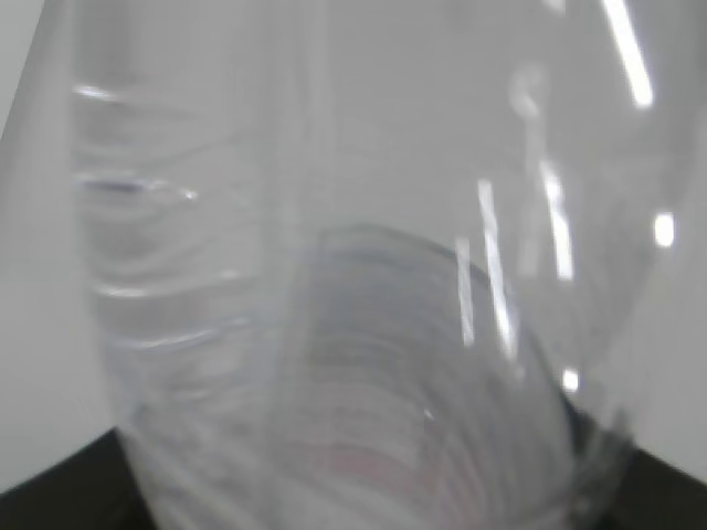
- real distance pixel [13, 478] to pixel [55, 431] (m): 0.038
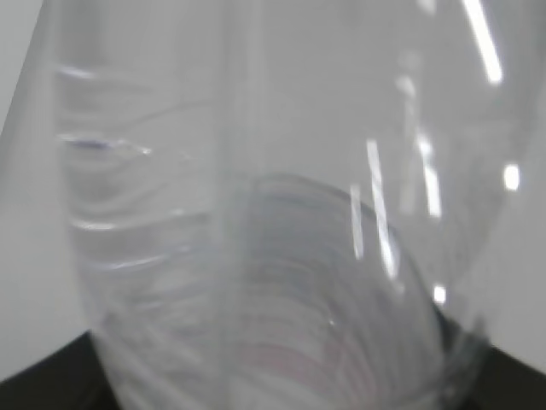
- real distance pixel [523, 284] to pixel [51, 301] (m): 0.410
